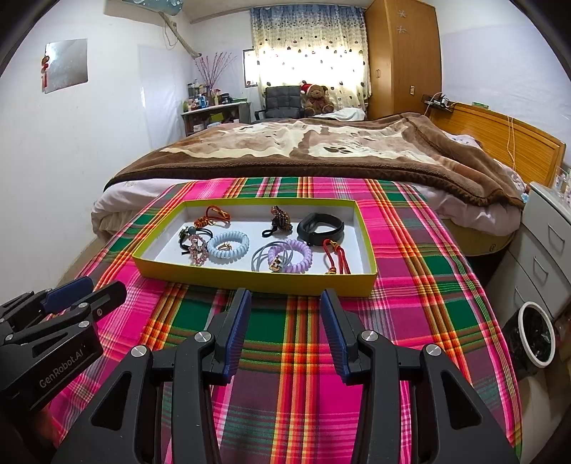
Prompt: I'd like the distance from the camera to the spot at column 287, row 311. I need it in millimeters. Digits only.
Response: 200

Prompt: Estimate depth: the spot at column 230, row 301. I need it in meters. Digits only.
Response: 0.214

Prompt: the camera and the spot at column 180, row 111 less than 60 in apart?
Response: nope

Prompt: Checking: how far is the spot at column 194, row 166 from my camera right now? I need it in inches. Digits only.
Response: 24.8

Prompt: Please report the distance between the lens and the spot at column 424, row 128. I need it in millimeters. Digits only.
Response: 1140

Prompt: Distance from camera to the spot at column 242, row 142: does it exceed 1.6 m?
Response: nope

